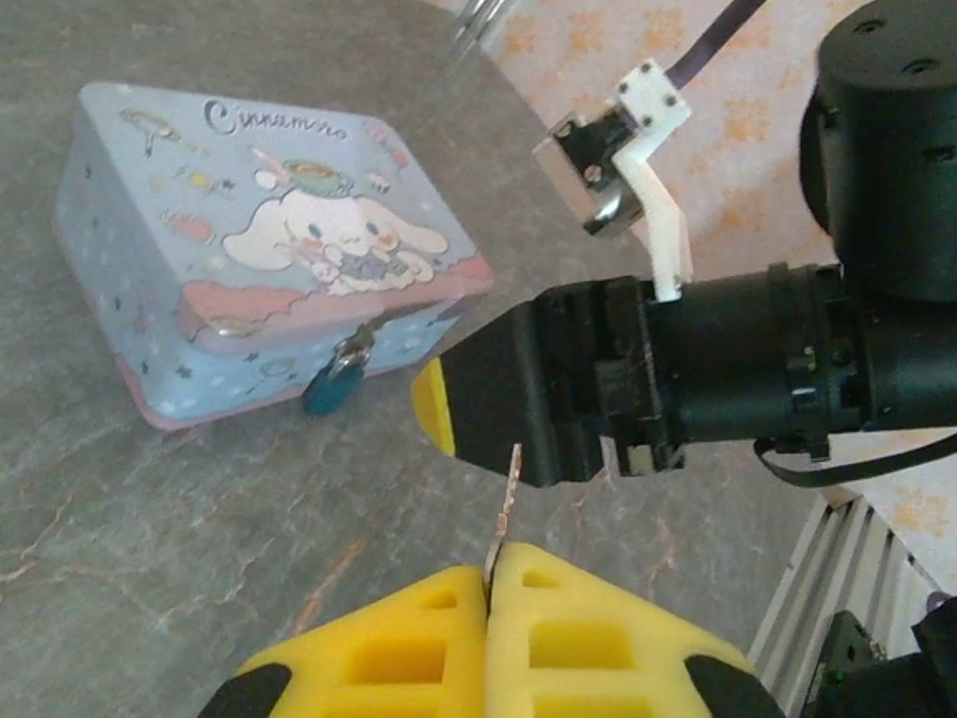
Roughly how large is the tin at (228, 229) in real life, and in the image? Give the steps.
Physical size ≈ 18.3 cm
Opposite edges: (73, 273), (425, 175)
Apparent size = √((425 − 73)² + (273 − 175)²) = 365 px
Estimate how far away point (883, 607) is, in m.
0.570
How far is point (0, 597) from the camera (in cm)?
20.7
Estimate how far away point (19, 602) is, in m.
0.209
